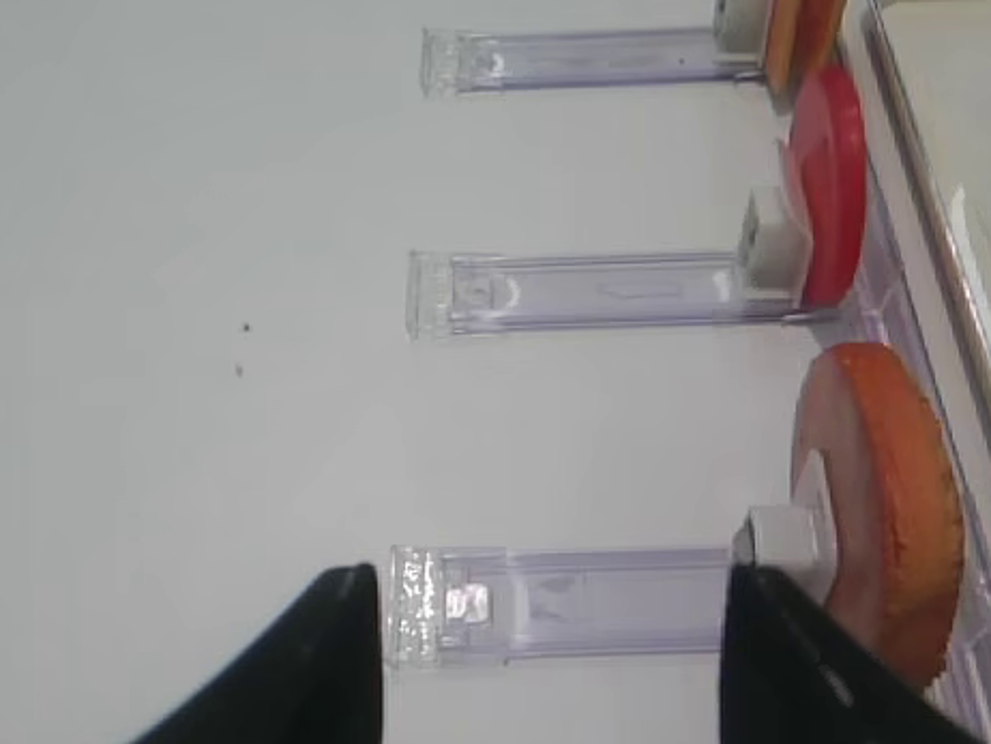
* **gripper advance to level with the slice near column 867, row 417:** 0.127 m
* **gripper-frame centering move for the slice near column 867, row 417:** 0.078 m right, 0.034 m down
